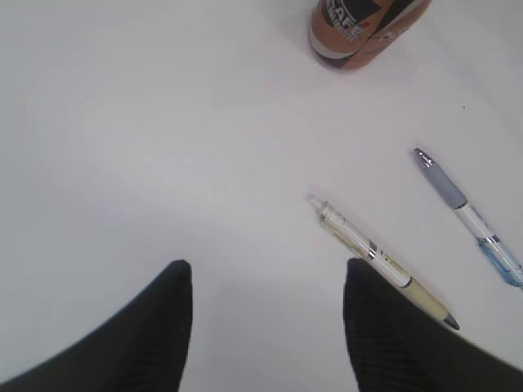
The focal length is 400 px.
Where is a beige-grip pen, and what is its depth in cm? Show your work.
Pixel: (333, 220)
Edges: (308, 199), (456, 329)
Apparent size = √((456 - 308)² + (329 - 199)²) = 197 px
Real size ≈ 14.7 cm
Depth = focal length · real size / apparent size = 400 · 14.7 / 197 = 29.8 cm
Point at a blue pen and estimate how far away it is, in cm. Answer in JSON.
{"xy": [500, 256], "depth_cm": 30.9}
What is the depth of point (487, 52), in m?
0.332
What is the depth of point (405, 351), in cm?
7.4
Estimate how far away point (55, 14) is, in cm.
27.4
